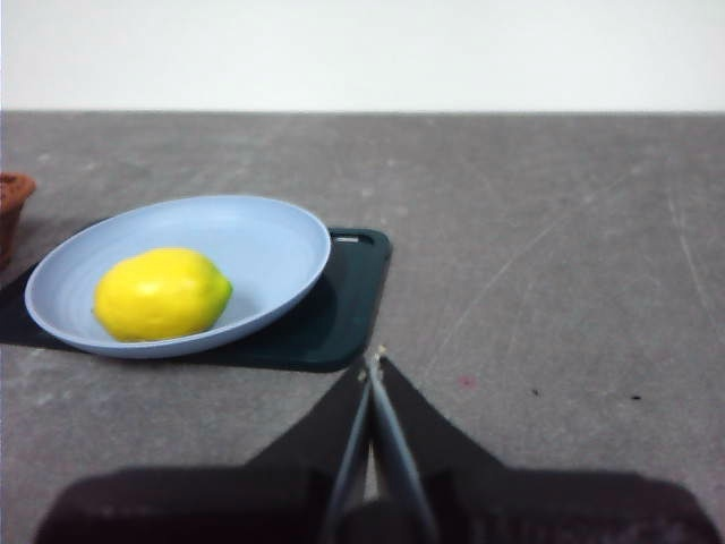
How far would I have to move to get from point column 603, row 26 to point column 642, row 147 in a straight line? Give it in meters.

around 0.179 meters

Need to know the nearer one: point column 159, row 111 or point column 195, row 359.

point column 195, row 359

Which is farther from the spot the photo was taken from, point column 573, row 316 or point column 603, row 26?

point column 603, row 26

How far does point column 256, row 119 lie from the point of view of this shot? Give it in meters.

around 0.725 meters

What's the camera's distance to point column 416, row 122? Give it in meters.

around 0.691 meters

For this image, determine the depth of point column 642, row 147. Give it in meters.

around 0.583 meters

